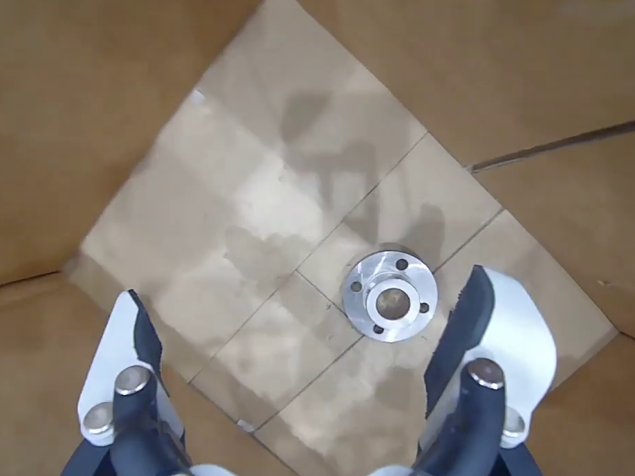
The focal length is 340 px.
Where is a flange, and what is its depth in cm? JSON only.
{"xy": [390, 292], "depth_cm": 20.7}
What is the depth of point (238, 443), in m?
0.222
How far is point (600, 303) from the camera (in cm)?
19.6
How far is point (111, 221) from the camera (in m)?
0.211
